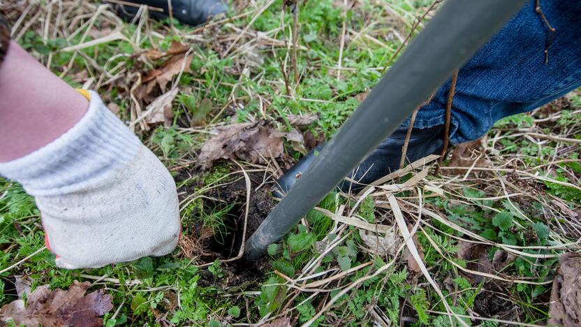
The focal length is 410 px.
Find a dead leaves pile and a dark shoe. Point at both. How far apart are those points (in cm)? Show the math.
Dead leaves pile: at (251, 142), depth ~ 55.3 cm
Dark shoe: at (374, 159), depth ~ 50.9 cm
Difference in the image plane ~ 15.8 cm
Depth difference = 55.3 - 50.9 = 4.4 cm
Straight-line distance = sqrt(difference in the image plane**2 + depth difference**2) = sqrt(15.8**2 + 4.4**2) = 16.4 cm
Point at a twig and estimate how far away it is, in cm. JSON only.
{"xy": [448, 115], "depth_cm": 47.1}
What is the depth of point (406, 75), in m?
0.243
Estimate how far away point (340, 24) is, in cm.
77.1
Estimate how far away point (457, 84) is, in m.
0.456
